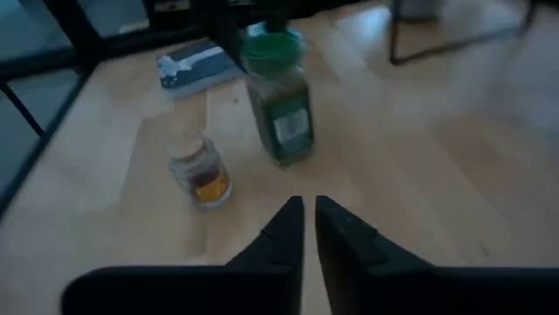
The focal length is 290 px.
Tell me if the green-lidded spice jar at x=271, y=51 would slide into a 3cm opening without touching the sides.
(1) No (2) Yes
(1)
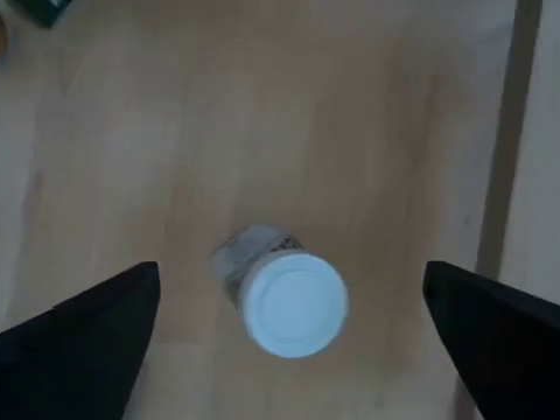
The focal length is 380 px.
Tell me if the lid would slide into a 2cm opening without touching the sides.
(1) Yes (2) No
(2)
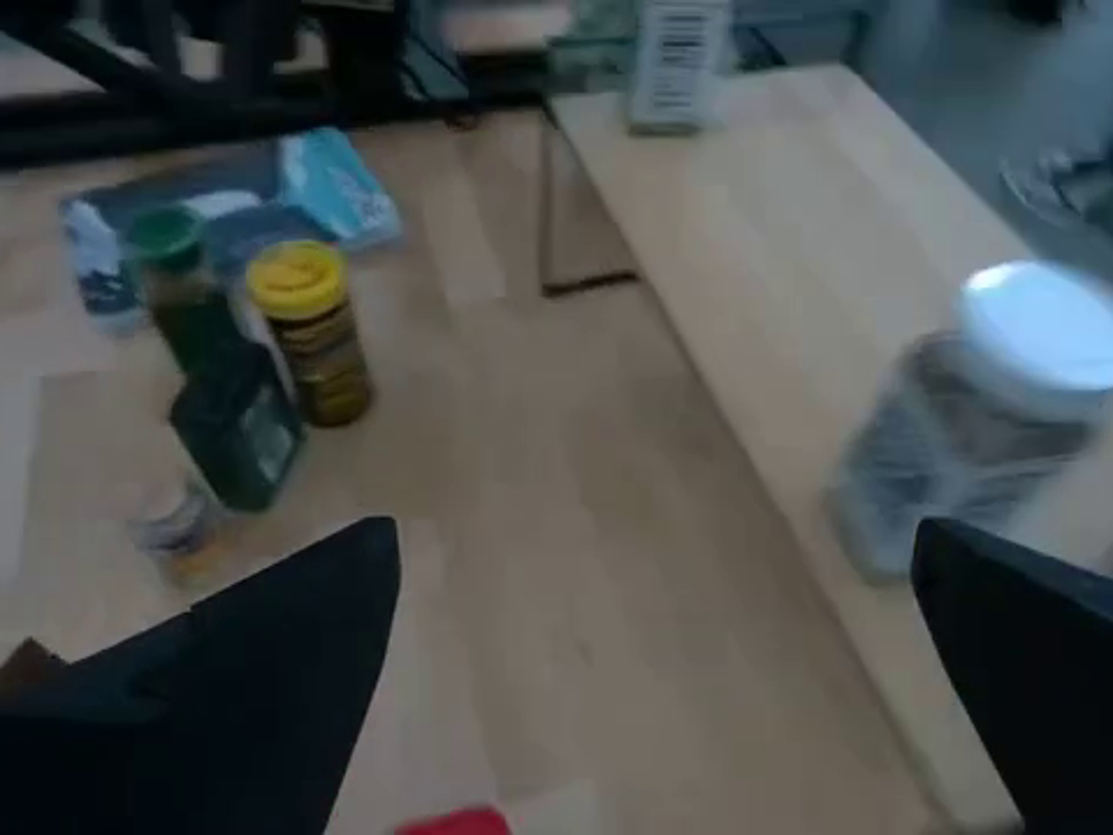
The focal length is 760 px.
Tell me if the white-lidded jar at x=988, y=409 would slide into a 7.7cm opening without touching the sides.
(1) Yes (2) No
(1)
